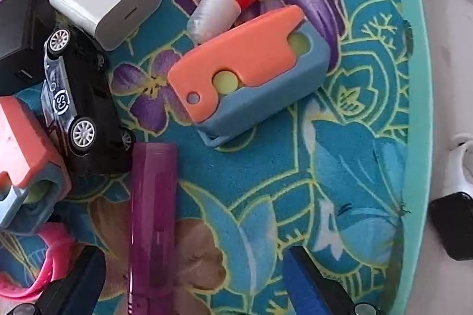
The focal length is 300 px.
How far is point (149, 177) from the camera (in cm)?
12.4
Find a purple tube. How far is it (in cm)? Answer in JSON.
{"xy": [153, 203], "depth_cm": 12.3}
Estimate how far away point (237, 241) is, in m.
0.126
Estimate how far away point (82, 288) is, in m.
0.091
